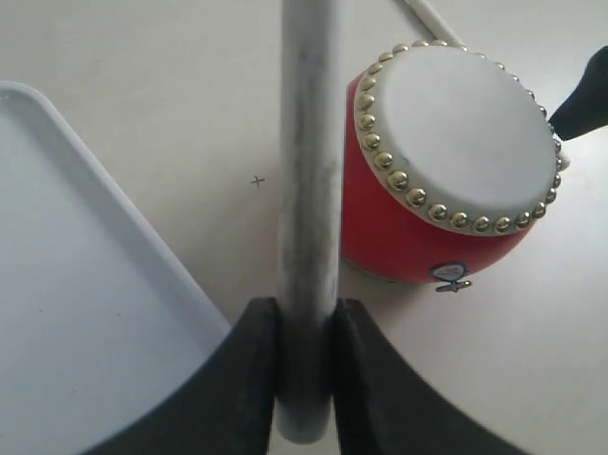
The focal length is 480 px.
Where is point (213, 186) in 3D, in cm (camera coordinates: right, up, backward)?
(-6.0, 2.8, -31.7)

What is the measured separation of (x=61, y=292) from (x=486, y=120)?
0.815ft

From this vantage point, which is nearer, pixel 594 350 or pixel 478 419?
pixel 478 419

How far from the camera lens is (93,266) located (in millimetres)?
276

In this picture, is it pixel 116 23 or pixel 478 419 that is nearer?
pixel 478 419

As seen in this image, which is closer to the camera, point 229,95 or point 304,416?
point 304,416

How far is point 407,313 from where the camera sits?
31.8 centimetres

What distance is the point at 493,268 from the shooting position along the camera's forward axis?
0.350 m

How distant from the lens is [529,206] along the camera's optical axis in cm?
24.6

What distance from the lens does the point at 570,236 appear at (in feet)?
1.253

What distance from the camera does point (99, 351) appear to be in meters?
0.260

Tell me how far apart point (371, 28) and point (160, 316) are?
0.995 ft

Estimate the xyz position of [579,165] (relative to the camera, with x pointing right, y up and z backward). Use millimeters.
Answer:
(238, 54, -418)

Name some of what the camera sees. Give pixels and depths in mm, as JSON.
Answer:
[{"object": "tray", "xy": [64, 305], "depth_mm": 264}, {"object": "red drum", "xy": [425, 218], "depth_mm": 237}, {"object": "held drumstick", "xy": [309, 168], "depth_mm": 101}]

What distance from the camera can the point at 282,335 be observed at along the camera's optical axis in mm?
111

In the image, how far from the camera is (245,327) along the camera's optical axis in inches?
3.90

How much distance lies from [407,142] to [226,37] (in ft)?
0.668
